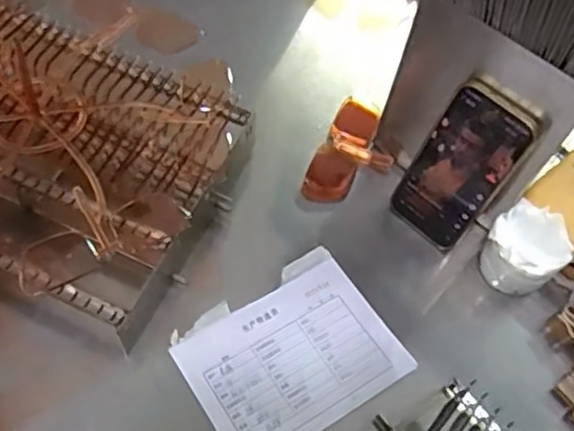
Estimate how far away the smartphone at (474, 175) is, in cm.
56.5
